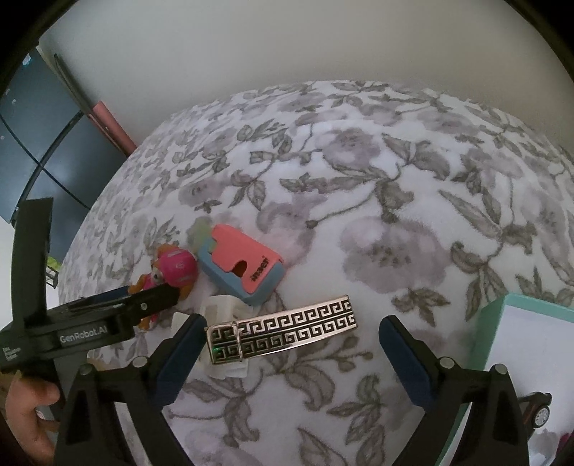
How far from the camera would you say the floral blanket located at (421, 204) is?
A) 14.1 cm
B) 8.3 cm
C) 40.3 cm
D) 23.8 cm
A
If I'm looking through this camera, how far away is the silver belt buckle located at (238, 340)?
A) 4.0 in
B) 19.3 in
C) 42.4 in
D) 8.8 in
A
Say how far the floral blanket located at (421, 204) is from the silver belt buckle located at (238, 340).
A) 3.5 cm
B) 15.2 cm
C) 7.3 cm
B
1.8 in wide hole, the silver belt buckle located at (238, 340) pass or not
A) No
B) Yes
B
